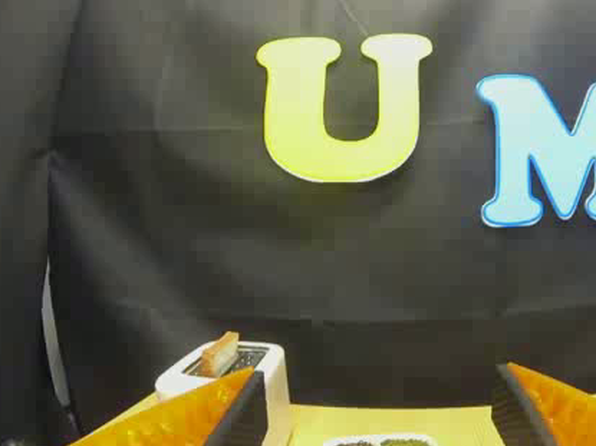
### Work out how far the spot at pixel (432, 436) is from the camera's viewpoint. Roughly is fine. Write numbers in words.
Twenty-four inches.

### How far does the spot at pixel (467, 60) lie from the point of view of this shot? Roughly is fine. Write numbers in words.
Thirty inches.

### Depth of the spot at pixel (32, 243) from the viewer? Roughly is fine. Write numbers in words.
Thirty-three inches.

### Does the spot at pixel (590, 293) appear closer to the camera than the spot at pixel (254, 22) in this picture?
Yes.

### Let me know the depth of the spot at pixel (542, 309). Roughly is fine. Write numbers in words.
Twenty-eight inches.

### How far is the spot at pixel (410, 313) from where the picture was taken? Roughly is fine. Write numbers in words.
Thirty inches.

### what's the real distance the spot at pixel (542, 309) to the spot at pixel (467, 60)
Roughly is fine. Write numbers in words.
Twenty-one inches.

